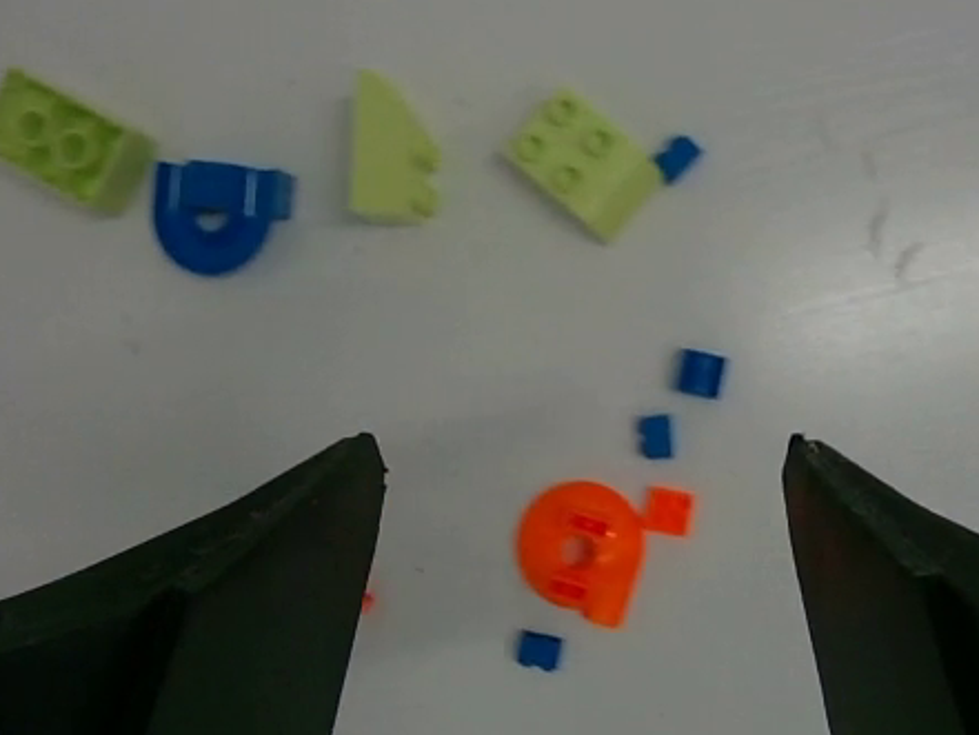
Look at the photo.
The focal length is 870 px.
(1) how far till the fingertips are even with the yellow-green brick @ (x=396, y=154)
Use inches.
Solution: The yellow-green brick @ (x=396, y=154): 6.0 in.
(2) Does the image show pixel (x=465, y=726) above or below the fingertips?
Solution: In the image, pixel (x=465, y=726) is below the fingertips.
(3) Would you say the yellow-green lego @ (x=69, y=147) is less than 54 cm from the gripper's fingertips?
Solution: Yep.
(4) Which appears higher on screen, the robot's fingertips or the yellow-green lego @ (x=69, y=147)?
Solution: In the photo, the yellow-green lego @ (x=69, y=147) appears higher than the robot's fingertips.
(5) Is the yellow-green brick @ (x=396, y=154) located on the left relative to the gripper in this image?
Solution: Yep.
